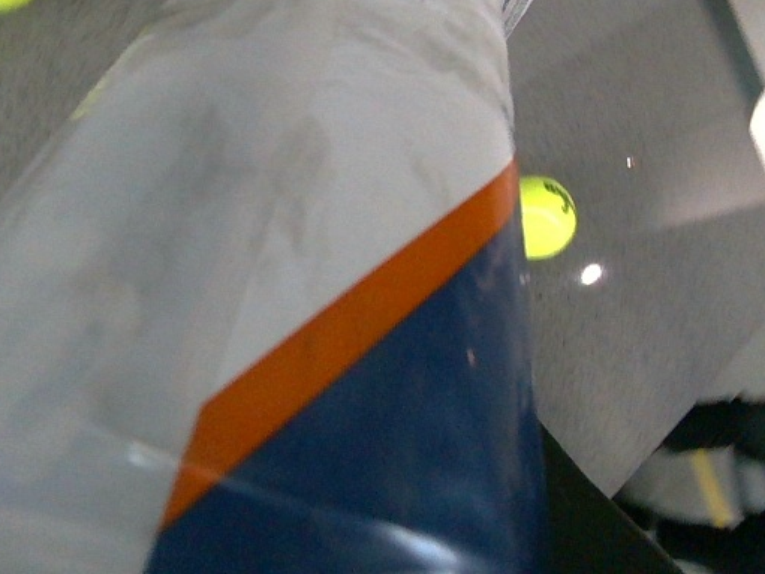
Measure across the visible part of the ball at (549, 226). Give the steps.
Physical span ≈ 6.4 cm
Edges: (546, 176), (551, 257)
Apparent span = √((551 - 546)² + (257 - 176)²) = 81 px
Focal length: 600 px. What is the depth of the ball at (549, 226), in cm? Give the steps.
Depth = focal length × physical span / apparent span = 600 × 6.4 / 81 = 47.4 cm
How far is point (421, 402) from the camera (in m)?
0.083
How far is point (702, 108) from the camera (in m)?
0.748
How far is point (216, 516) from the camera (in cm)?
7.3
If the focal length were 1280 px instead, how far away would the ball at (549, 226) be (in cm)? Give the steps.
Depth = focal length × physical span / apparent span = 1280 × 6.4 / 81 = 101.1 cm
